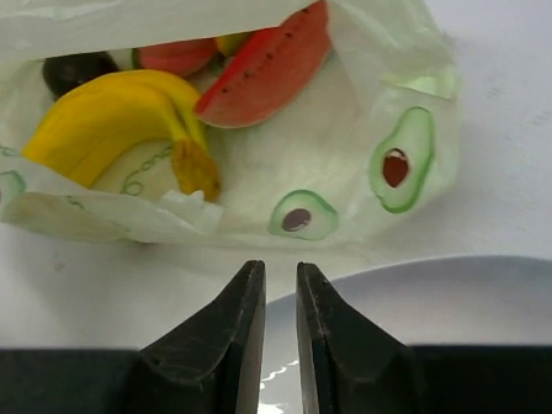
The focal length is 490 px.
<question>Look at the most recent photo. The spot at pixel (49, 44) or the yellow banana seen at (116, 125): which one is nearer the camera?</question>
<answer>Pretty sure it's the spot at pixel (49, 44).</answer>
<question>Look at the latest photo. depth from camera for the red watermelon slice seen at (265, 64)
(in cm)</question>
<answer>33.8 centimetres from the camera.</answer>
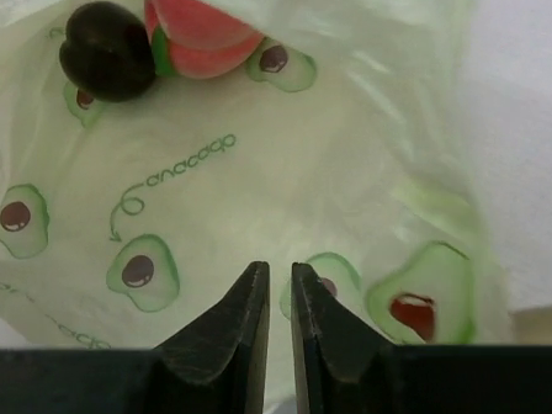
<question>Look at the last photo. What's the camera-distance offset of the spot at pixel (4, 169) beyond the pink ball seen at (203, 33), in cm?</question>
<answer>6.8 centimetres.</answer>
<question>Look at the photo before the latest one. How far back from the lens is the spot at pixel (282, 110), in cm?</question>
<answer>About 38.4 centimetres from the camera.</answer>
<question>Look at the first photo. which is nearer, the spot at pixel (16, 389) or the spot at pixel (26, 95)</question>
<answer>It looks like the spot at pixel (16, 389) is nearer.</answer>
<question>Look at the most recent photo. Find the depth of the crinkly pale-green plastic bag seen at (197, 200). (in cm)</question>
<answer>31.3 centimetres.</answer>
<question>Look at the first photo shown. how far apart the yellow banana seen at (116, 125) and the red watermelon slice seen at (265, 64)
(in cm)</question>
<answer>Roughly 12.4 centimetres in a straight line.</answer>
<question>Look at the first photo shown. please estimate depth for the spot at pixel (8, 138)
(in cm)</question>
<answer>It's 39.7 centimetres away.</answer>
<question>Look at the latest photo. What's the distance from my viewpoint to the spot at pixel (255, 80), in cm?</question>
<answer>It's about 32.6 centimetres away.</answer>
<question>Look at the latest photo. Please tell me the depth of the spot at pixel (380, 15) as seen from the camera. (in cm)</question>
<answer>Somewhere near 31.7 centimetres.</answer>
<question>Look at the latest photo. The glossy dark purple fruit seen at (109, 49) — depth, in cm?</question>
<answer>Estimated at 32.2 centimetres.</answer>
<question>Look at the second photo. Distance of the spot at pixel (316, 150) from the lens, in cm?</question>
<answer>Estimated at 30.8 centimetres.</answer>
